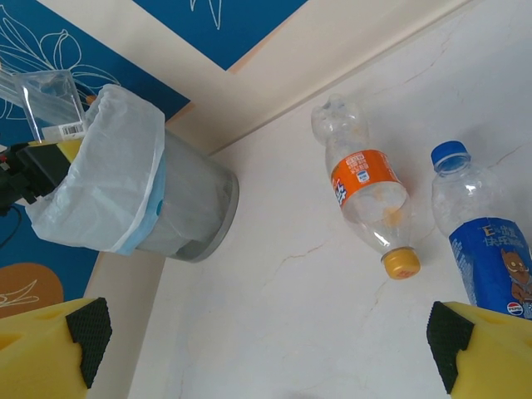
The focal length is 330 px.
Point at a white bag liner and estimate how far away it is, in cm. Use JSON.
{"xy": [108, 174], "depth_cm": 46.2}
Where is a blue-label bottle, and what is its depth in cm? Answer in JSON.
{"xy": [486, 249], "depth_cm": 22.9}
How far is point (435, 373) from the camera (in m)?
0.277
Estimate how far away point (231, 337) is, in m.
0.490
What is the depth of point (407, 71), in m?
0.437
